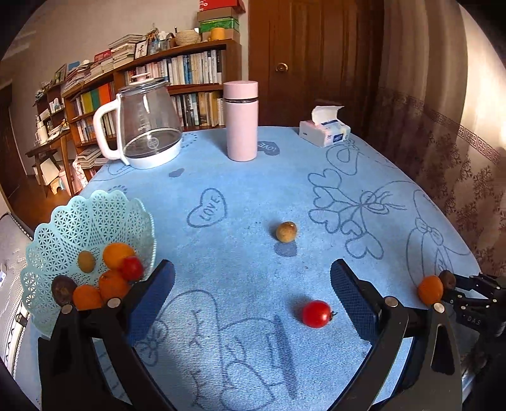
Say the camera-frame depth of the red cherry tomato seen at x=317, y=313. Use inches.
5.9

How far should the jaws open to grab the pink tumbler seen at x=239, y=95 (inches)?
2.4

